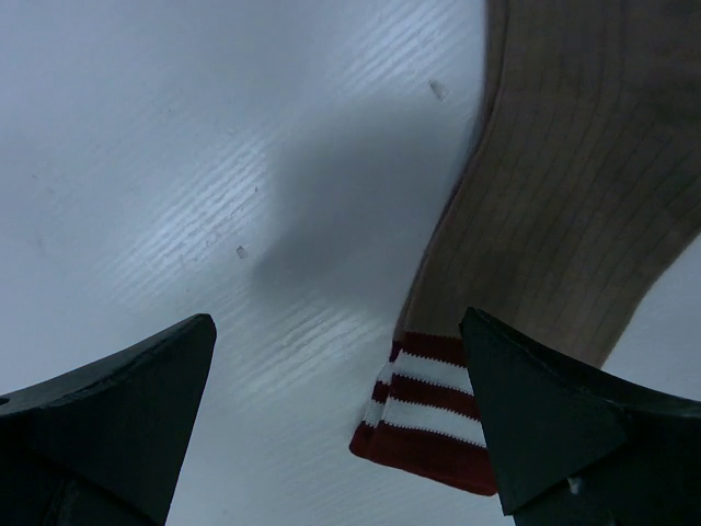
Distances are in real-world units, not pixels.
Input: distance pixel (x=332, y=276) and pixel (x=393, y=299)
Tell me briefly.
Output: approx 26 mm
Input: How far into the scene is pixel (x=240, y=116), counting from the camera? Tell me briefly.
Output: Somewhere near 151 mm.
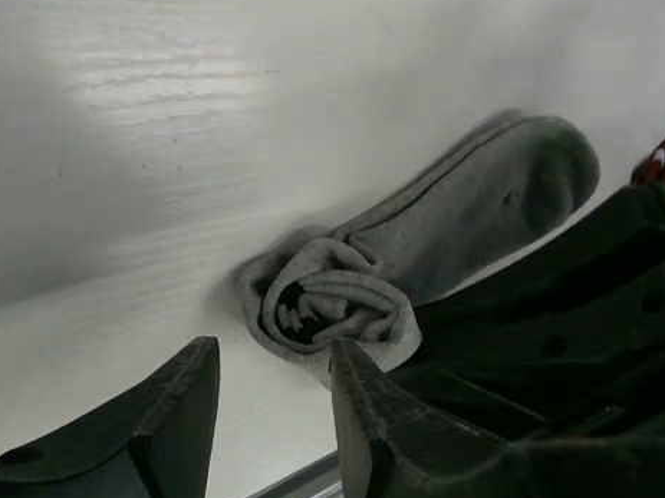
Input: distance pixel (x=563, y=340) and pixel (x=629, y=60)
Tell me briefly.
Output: approx 174 mm
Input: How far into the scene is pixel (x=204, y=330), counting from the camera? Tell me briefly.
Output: Somewhere near 196 mm.
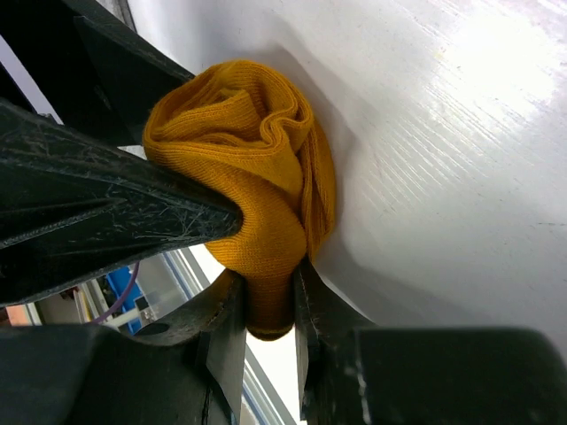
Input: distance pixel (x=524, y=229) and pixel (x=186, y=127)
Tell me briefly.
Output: approx 90 mm
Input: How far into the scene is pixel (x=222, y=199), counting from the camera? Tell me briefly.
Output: Somewhere near 108 mm.
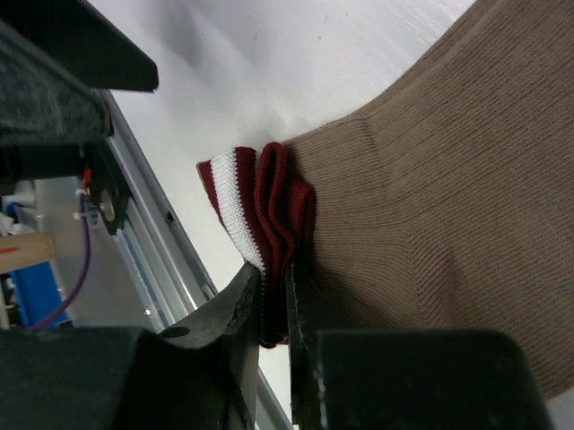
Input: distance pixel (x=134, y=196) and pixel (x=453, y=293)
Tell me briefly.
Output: approx 245 mm
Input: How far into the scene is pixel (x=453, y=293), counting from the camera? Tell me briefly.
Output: Somewhere near 102 mm.
